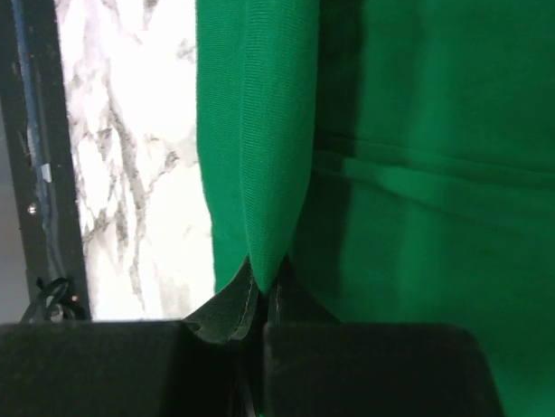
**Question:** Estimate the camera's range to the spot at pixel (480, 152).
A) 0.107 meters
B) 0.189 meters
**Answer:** A

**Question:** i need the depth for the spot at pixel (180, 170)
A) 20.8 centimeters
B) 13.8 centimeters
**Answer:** A

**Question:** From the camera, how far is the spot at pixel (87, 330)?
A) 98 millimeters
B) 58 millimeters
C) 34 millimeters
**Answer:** C

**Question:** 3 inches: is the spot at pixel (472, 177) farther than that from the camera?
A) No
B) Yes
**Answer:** B

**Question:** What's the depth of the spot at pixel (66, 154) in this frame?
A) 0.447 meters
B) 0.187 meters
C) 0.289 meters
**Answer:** C

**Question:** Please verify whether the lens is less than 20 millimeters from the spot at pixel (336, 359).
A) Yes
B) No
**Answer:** B

